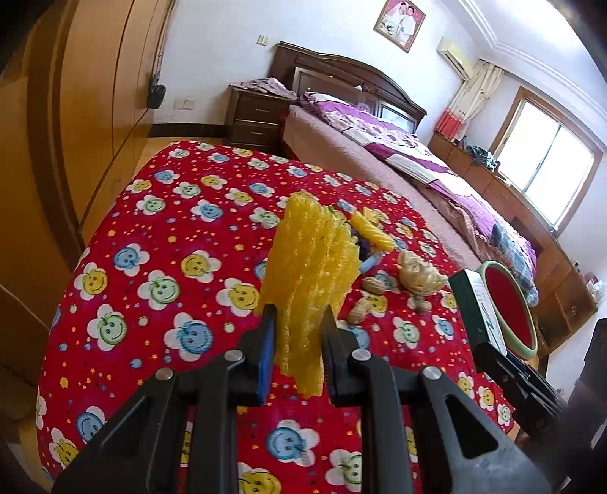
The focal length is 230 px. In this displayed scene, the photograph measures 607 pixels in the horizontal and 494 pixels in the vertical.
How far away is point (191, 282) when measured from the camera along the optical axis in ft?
0.63

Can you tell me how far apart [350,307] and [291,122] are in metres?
1.64

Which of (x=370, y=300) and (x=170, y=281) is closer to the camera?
(x=170, y=281)

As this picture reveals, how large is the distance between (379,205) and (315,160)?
1.00 metres

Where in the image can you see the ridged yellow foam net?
[313,281]

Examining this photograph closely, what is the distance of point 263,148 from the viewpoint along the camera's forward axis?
1.72 m

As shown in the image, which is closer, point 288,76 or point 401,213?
point 401,213

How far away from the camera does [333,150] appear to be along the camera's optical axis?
1.18 metres

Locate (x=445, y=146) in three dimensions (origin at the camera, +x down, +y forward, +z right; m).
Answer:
(-1.520, 2.672, 2.105)

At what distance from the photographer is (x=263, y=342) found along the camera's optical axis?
82mm

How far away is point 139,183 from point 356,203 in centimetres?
36.1

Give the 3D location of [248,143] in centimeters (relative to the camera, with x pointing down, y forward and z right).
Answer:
(-84.0, 164.5, -40.5)

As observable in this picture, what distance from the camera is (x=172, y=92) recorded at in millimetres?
1322

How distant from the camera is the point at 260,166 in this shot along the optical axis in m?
0.39

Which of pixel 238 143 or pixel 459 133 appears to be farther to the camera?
pixel 459 133

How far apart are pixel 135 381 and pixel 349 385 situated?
0.15m

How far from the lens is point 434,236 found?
1.405 feet

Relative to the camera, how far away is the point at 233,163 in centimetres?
37.5
